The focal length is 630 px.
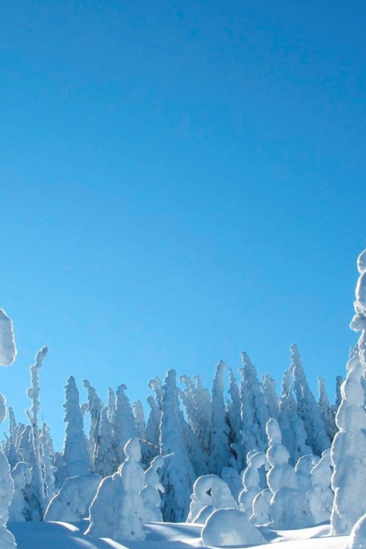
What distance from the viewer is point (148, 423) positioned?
59452 millimetres

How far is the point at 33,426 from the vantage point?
36351 millimetres

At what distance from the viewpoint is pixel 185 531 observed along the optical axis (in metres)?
23.1

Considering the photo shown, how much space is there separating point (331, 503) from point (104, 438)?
23995mm

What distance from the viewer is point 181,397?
60594 millimetres

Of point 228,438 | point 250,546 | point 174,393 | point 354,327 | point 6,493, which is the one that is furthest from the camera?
point 228,438

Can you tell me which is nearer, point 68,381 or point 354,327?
point 354,327

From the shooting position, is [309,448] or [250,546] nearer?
[250,546]

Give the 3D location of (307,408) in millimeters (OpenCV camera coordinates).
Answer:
(11024, 11907, 55369)

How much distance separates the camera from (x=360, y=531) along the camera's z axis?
8644 millimetres

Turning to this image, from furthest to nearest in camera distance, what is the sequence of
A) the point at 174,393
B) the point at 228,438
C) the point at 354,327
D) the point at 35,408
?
the point at 228,438 → the point at 174,393 → the point at 35,408 → the point at 354,327

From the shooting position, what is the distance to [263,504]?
1113 inches

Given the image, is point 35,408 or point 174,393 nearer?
point 35,408

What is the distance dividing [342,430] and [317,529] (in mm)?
3403

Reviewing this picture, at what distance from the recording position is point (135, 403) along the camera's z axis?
67102mm

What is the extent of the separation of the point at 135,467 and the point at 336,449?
768 cm

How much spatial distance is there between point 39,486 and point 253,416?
881 inches

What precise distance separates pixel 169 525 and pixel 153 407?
117 ft

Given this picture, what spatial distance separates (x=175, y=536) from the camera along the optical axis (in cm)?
2232

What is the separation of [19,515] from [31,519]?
11354 millimetres

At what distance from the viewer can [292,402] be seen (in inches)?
2254

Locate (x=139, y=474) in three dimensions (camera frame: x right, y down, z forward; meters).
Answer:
(-1.57, 7.17, 22.41)

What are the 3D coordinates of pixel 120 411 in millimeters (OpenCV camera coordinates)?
(-4731, 10364, 47163)
